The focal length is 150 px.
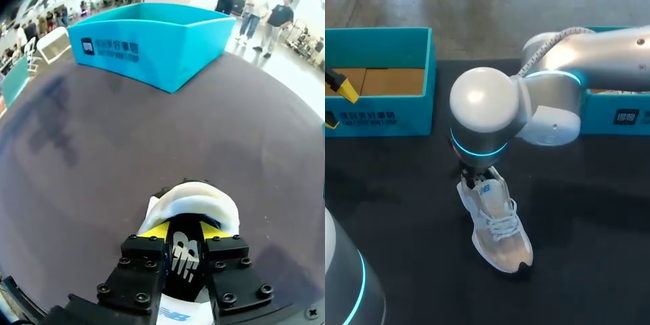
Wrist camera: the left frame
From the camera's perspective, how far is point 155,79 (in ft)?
0.839

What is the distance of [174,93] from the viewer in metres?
0.267

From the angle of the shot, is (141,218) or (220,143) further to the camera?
(220,143)

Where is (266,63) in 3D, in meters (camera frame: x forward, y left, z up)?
(1.803, -1.810, 1.890)

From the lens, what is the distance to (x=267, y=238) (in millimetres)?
164

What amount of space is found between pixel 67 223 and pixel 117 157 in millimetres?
129

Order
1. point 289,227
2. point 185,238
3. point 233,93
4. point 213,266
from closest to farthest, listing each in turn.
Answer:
point 213,266 < point 185,238 < point 289,227 < point 233,93

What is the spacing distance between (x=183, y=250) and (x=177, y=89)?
0.267 meters

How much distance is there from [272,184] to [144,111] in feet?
0.825

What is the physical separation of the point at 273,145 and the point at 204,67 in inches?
9.80

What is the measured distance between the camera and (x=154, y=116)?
245mm

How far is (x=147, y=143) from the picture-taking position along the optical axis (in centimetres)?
22.5

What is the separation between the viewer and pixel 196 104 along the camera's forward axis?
257 mm

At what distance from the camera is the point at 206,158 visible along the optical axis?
0.215 meters

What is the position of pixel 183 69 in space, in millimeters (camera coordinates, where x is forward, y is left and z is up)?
(229, -31, 166)

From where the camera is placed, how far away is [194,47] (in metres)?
0.200

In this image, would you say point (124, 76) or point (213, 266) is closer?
point (213, 266)

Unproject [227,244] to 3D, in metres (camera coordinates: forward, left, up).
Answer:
(0.068, -0.035, -0.045)

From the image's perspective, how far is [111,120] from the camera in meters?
0.243

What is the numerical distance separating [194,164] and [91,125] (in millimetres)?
188

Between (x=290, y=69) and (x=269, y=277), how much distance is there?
12.773 feet

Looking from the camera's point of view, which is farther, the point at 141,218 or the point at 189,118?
the point at 189,118

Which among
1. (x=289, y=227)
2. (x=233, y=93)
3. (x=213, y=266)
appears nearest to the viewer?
(x=213, y=266)
